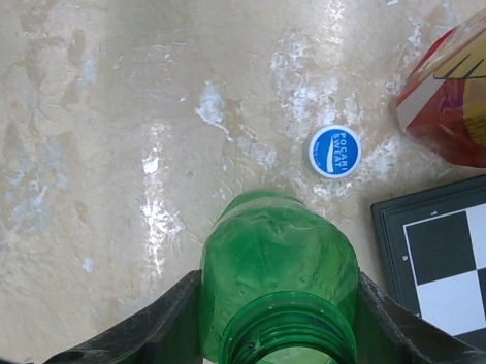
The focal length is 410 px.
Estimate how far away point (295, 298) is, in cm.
10.5
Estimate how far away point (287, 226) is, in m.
0.125
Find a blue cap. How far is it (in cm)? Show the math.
Pixel: (333, 151)
Endpoints: (334, 125), (334, 177)
Size in pixels = 177 - 125 = 52 px
True size ~ 2.8 cm
Depth = focal length * true size / size in pixels = 410 * 2.8 / 52 = 22.1 cm
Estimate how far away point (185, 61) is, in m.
0.222
